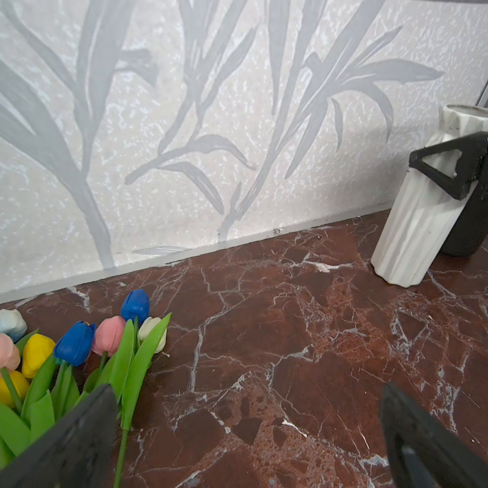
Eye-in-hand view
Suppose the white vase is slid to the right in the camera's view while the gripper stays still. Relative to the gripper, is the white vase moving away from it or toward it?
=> Away from it
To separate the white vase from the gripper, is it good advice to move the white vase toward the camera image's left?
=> No
